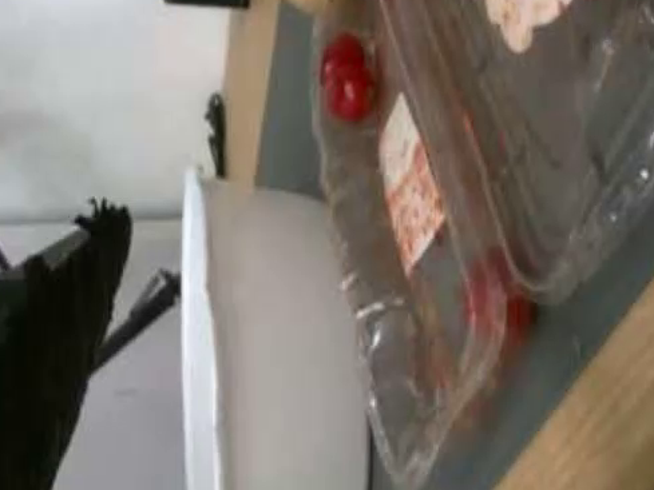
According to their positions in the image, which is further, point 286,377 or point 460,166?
point 286,377

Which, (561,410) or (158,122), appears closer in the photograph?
(561,410)

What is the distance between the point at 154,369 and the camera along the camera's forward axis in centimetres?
116.7

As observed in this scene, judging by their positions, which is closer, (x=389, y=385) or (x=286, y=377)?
(x=389, y=385)

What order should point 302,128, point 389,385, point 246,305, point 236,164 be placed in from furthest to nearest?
point 236,164
point 302,128
point 246,305
point 389,385

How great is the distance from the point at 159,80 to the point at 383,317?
72.8cm

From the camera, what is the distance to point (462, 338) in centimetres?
25.0

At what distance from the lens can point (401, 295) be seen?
0.28 metres

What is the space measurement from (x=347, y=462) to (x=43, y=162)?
776mm

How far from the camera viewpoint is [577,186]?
18.2 centimetres

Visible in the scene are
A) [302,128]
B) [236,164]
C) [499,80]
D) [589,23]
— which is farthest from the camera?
[236,164]

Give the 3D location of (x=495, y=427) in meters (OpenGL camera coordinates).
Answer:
(0.069, -0.056, -0.263)

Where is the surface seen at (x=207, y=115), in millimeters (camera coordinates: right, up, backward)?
(-173, 144, -956)

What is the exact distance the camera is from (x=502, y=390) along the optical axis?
10.11 inches

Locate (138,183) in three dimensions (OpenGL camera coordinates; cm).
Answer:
(-30.0, 7.5, -104.8)

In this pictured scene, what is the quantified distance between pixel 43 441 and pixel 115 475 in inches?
43.77

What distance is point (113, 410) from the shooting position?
113.9 centimetres

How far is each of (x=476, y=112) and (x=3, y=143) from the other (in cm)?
89.2

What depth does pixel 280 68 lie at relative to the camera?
0.58 meters

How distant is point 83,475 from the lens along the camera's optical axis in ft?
3.63

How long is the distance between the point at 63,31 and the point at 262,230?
1.964ft

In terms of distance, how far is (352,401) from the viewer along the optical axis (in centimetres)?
36.2

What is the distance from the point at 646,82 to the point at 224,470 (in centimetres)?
24.3
